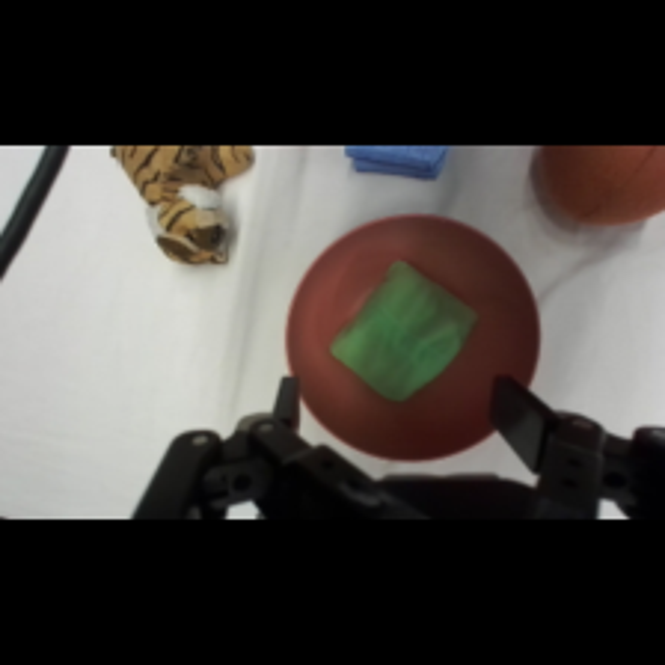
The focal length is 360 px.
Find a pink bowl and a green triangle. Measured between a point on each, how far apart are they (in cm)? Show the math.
Pink bowl: at (325, 304), depth ~ 29.1 cm
Green triangle: at (405, 331), depth ~ 29.4 cm
Offset across the image ~ 6.9 cm
Depth offset = 29.4 - 29.1 = 0.3 cm
Straight-line distance = sqrt(offset across the image**2 + depth offset**2) = sqrt(6.9**2 + 0.3**2) = 6.9 cm
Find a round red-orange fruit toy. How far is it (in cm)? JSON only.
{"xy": [601, 182], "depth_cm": 23.0}
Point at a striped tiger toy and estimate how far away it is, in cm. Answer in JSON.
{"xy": [182, 197], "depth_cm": 27.1}
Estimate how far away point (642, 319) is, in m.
0.29
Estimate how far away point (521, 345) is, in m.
0.26
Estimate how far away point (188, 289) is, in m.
0.33
